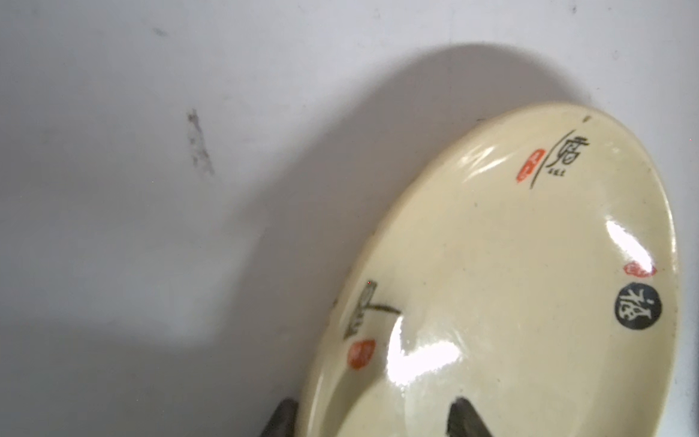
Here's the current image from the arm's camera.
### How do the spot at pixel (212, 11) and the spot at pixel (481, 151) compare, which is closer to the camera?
the spot at pixel (212, 11)

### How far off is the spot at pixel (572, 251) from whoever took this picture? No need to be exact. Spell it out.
one hundred twenty-nine millimetres

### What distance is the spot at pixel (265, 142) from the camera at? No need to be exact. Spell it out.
eighty-six millimetres

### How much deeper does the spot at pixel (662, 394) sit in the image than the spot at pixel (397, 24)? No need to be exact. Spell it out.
fifty-seven millimetres

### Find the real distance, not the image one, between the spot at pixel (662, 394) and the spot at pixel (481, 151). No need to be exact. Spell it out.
one hundred twenty-seven millimetres

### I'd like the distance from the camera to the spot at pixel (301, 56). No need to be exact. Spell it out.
eighty-five millimetres

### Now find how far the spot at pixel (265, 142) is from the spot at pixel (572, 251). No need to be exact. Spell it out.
one hundred four millimetres

